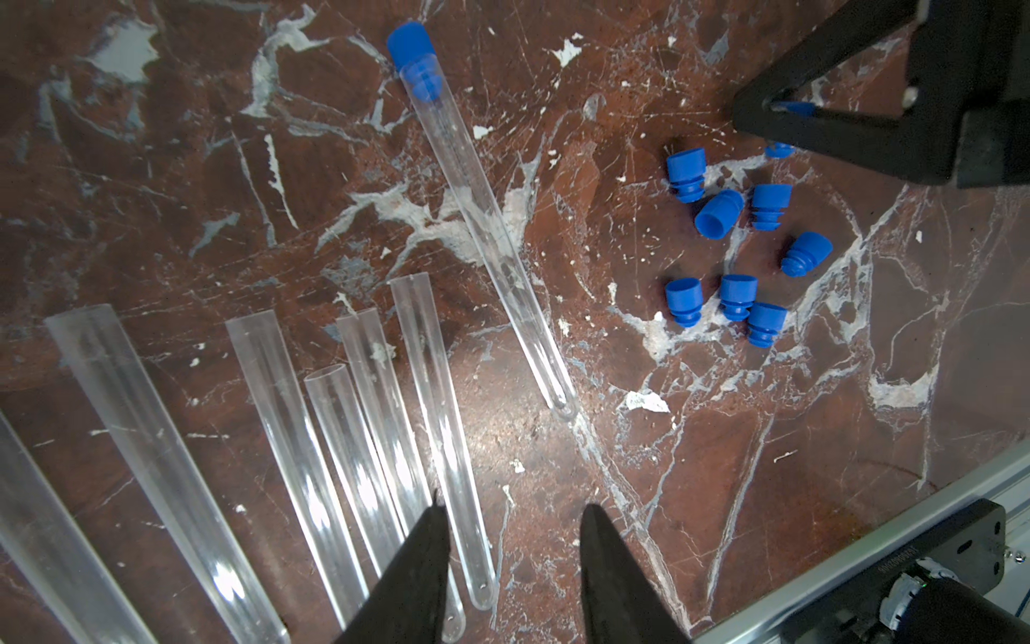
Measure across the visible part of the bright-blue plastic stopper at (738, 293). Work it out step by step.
Real span ~ 2.2 cm
Opposite edges: (738, 275), (738, 320)
Span in pixels = 320 - 275 = 45 px
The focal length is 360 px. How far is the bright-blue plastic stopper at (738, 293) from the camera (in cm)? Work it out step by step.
Distance = focal length * real span / span in pixels = 360 * 2.2 / 45 = 17.6 cm
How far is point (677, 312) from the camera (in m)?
0.176
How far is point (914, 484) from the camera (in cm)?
25.5
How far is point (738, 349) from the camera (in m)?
0.199
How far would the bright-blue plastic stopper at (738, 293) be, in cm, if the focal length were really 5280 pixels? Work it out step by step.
Distance = focal length * real span / span in pixels = 5280 * 2.2 / 45 = 258.1 cm
